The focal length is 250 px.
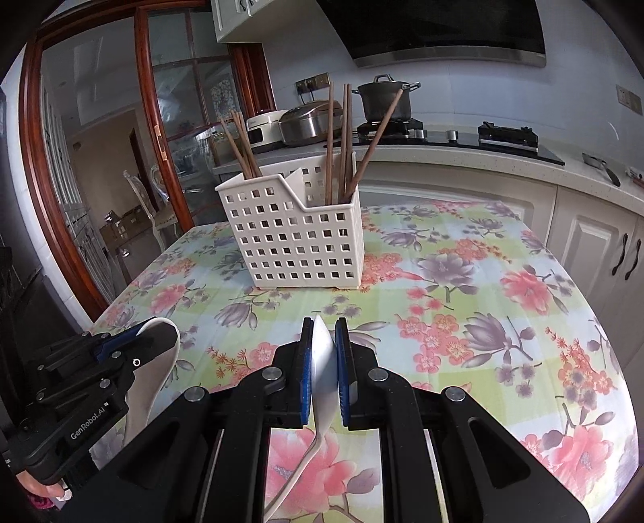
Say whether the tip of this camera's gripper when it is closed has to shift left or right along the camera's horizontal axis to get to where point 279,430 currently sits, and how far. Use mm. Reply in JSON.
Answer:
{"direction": "left", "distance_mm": 37}

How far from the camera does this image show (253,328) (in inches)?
10.60

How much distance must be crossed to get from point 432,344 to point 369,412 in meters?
0.172

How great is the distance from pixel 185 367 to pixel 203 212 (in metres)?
1.432

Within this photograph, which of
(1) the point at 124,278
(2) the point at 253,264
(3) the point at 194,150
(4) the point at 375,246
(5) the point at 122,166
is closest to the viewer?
(2) the point at 253,264

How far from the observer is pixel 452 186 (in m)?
0.583

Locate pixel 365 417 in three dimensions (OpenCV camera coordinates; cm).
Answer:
(1.2, 4.4, 6.2)

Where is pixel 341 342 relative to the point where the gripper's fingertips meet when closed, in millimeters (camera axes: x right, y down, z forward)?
(6, -5, -30)

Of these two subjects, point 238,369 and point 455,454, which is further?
point 238,369

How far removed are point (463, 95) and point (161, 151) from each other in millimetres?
1557

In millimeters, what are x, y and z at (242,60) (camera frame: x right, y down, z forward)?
(-561, -1427, 1209)

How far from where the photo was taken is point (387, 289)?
0.287 m

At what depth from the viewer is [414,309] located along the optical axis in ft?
0.822

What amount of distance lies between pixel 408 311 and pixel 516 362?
0.129 metres

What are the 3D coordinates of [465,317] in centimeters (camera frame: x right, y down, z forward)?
(14.7, 5.3, 22.5)

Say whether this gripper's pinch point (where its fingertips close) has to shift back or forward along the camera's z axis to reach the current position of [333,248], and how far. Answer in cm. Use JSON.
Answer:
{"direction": "forward", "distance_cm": 14.0}

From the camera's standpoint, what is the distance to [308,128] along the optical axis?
1.018 meters

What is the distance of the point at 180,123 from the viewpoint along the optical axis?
1129mm

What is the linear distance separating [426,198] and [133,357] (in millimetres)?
725

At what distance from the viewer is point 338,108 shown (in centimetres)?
106.4

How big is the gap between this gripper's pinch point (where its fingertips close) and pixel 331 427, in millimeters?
94

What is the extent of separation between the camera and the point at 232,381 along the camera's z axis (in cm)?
21.0

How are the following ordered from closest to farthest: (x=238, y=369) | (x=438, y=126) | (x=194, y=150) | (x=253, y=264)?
(x=238, y=369), (x=253, y=264), (x=438, y=126), (x=194, y=150)

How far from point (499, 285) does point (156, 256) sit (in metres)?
3.288

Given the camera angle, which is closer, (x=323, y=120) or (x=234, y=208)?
(x=234, y=208)

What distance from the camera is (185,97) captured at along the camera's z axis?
1.085 m

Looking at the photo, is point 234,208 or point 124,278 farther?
point 124,278
